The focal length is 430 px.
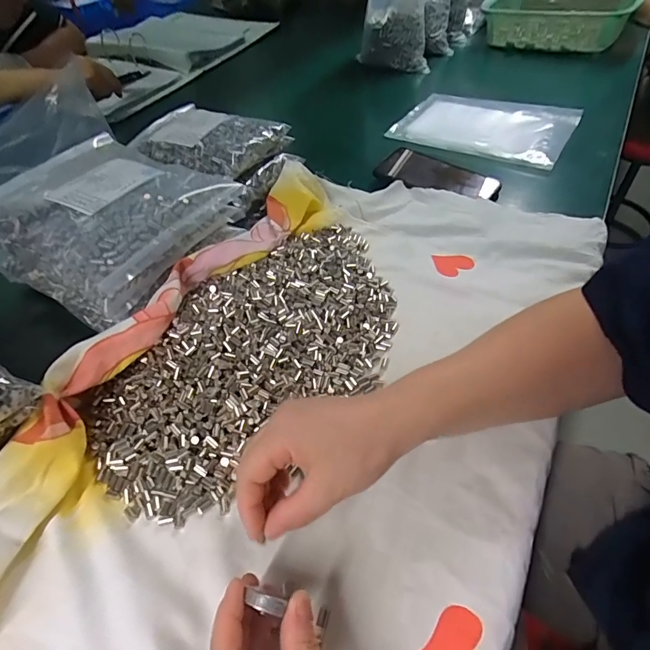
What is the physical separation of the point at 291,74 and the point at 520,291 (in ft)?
3.510

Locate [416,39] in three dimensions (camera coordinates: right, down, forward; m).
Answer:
(0.186, -0.583, 0.880)

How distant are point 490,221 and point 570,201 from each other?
11.9 centimetres

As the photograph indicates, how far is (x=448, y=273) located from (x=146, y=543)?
0.391 meters

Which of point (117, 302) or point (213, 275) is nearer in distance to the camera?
point (117, 302)

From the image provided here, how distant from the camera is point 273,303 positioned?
42.7cm

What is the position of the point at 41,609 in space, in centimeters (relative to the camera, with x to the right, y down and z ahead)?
(-18.7, 18.7, 28.3)

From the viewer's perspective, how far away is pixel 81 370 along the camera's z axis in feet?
1.183

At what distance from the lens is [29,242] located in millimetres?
413

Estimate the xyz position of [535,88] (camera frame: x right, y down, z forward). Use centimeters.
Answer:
(46.3, -52.0, 94.8)

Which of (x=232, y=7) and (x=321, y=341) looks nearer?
(x=321, y=341)

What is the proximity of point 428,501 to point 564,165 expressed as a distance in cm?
52.8

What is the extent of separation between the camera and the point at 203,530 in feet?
1.032

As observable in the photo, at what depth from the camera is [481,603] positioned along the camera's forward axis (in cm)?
27.3

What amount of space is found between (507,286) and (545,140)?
1.045ft

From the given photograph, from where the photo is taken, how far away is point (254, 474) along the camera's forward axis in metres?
0.253

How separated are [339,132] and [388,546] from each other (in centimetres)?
95.3

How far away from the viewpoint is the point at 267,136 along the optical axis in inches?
21.42

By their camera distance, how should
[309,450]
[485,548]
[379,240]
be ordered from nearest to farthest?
[309,450], [485,548], [379,240]

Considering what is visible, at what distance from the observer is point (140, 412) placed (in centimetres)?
36.7

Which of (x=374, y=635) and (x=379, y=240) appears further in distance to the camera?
(x=379, y=240)

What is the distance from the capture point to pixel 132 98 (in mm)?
872

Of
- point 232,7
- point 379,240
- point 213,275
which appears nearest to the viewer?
point 213,275
